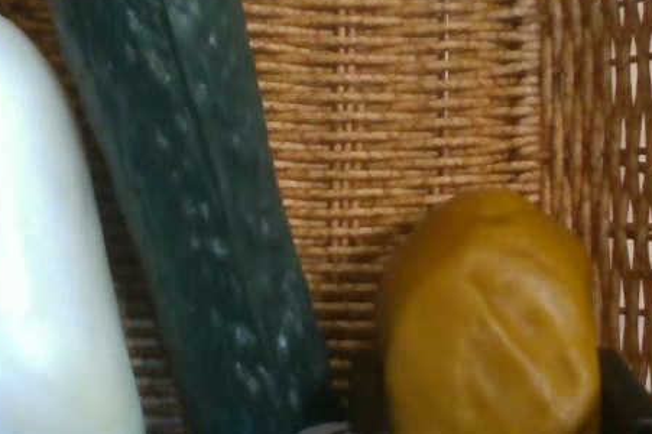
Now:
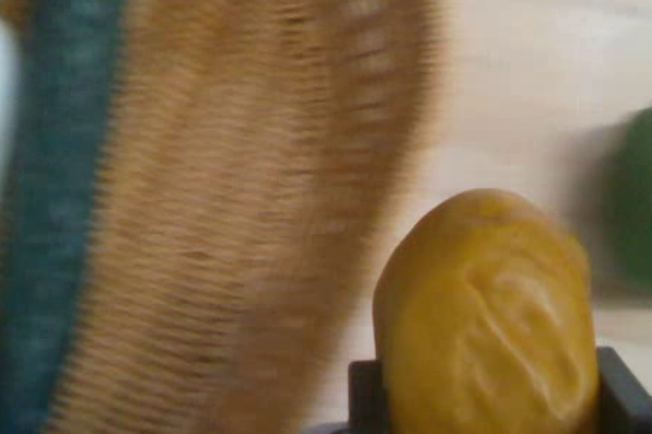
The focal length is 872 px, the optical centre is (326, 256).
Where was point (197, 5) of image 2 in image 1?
out of view
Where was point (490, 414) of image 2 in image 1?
moved
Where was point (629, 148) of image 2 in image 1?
out of view
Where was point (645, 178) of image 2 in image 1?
out of view
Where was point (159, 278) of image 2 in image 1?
hidden
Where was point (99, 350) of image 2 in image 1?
out of view
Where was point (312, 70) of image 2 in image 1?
out of view
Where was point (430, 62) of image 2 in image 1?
out of view
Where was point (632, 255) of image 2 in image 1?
out of view
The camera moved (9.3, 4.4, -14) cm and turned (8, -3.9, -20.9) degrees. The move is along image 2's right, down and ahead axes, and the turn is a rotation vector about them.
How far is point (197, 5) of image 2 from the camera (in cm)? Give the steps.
In image 1: out of view, so can't triangulate
Depth ≈ 38.0 cm
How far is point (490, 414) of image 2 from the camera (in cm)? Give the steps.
In image 1: it moved, so can't triangulate
Depth ≈ 15.9 cm
